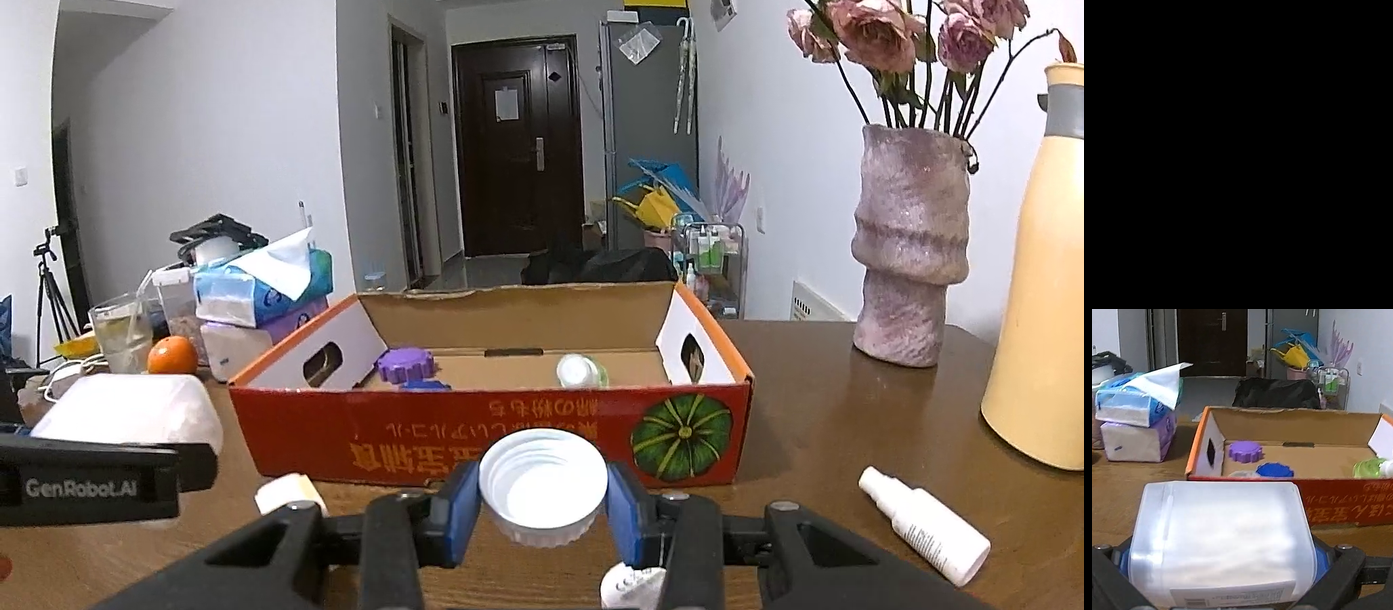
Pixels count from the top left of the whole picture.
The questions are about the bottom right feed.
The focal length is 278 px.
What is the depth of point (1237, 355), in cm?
442.1
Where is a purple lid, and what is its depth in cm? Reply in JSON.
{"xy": [1245, 451], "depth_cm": 42.7}
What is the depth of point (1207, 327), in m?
4.20
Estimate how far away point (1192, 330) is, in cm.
423.4
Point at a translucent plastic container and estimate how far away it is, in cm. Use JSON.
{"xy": [1221, 543], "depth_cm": 11.2}
